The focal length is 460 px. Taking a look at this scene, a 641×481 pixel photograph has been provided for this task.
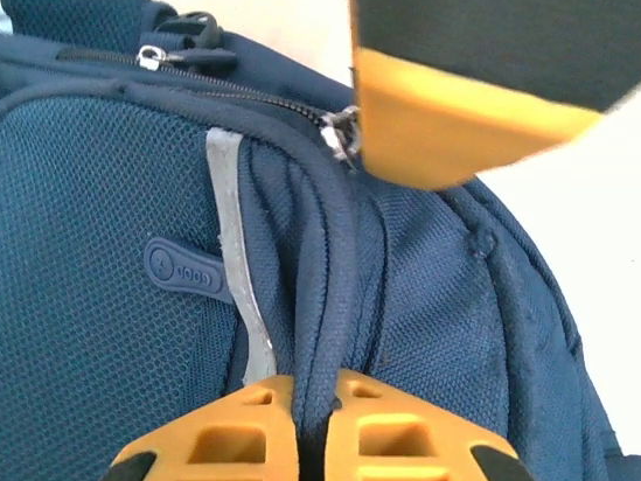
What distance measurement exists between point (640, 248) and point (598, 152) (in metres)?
0.047

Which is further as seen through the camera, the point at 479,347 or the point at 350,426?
the point at 479,347

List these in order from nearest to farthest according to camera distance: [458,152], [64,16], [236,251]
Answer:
[458,152], [236,251], [64,16]

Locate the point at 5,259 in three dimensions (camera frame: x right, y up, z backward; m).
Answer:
(-0.098, -0.006, -0.138)

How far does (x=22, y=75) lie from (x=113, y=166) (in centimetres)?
6.9

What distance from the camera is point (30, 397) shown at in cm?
13.3

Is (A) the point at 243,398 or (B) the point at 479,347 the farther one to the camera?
(B) the point at 479,347

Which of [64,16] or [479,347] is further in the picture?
[64,16]

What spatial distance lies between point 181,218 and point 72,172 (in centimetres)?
3.9

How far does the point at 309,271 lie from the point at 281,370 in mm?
30

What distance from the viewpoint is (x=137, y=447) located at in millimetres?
64

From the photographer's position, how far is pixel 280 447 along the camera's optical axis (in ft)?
0.212

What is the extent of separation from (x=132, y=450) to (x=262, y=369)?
4.9 cm

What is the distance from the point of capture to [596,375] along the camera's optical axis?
19.1 cm

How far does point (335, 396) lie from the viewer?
0.259ft

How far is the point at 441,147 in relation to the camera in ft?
0.213

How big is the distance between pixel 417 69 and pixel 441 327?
3.13 inches

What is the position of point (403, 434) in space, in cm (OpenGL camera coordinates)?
(1.3, -3.0, -7.2)

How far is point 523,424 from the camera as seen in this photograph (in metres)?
0.117

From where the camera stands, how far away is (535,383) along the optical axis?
0.120m

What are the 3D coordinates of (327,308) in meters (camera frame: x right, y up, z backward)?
(0.001, -0.013, -0.086)

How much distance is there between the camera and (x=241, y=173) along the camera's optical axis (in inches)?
4.41

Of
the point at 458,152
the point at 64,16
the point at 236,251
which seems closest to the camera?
the point at 458,152
